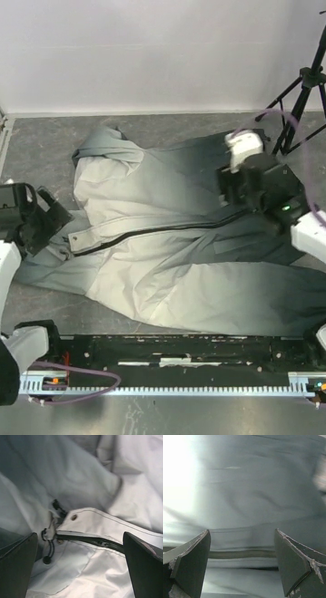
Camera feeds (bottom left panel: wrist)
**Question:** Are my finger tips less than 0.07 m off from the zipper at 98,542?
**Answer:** no

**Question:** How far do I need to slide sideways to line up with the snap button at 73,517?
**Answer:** 0.010 m to the left

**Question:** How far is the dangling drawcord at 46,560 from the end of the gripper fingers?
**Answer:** 0.111 m

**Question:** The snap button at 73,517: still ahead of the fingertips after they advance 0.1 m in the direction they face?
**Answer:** no

